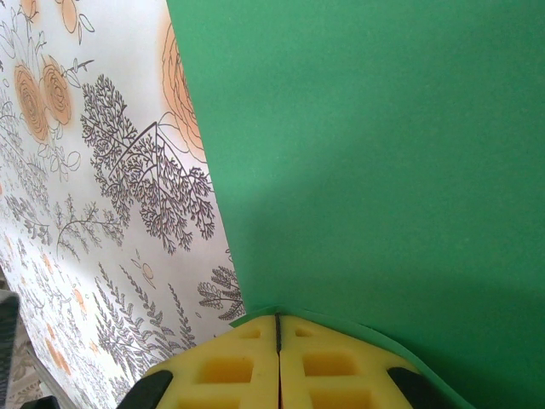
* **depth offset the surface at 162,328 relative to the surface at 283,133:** 7.9 centimeters
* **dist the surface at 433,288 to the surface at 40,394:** 74.3 centimeters
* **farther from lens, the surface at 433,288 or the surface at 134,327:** the surface at 134,327
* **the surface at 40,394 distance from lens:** 57.2 centimeters
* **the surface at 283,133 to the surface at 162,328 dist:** 11.9 centimeters
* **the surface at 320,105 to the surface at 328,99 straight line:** 0.2 centimeters
